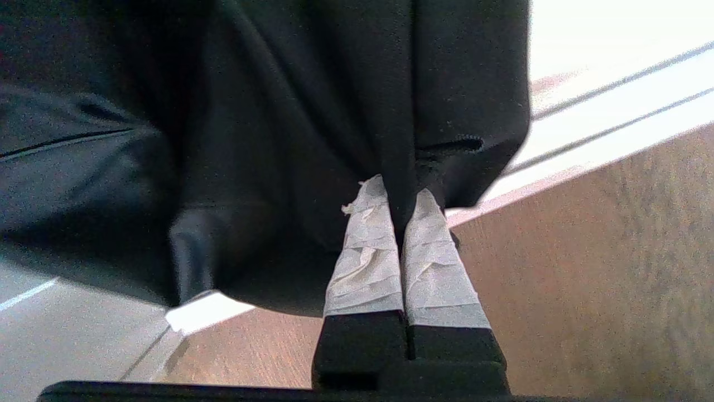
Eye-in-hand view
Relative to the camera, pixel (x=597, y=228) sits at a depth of forty-seven centimetres.
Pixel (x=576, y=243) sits forty-six centimetres from the camera.
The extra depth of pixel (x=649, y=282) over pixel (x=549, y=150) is eleven centimetres.
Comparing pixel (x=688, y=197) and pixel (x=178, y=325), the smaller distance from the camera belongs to pixel (x=178, y=325).
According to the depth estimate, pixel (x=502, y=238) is forty-five centimetres from the camera.
